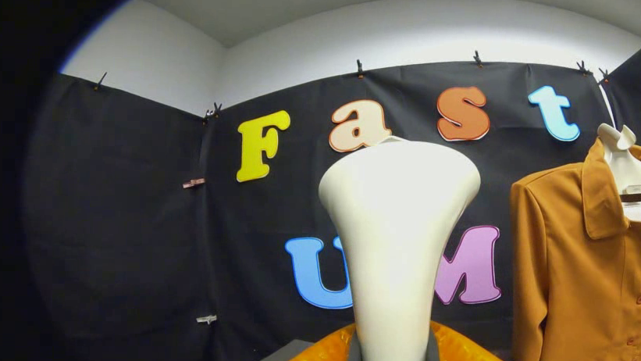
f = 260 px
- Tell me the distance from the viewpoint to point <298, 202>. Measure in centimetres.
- Somewhere near 98.8cm.
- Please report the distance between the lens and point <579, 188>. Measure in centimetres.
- Approximately 21.2cm.
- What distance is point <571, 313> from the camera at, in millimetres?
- About 162mm from the camera.
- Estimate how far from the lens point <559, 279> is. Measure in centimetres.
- That's 19.3cm.
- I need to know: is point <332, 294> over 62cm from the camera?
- Yes.
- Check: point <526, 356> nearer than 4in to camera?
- No.
